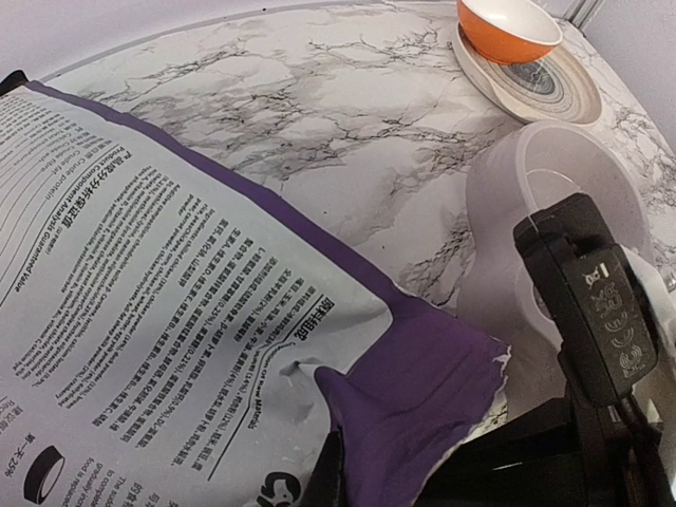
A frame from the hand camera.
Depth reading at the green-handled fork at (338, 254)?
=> This photo doesn't show any green-handled fork.
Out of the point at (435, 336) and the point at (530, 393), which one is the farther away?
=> The point at (530, 393)
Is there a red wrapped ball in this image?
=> No
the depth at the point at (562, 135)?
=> 239 mm
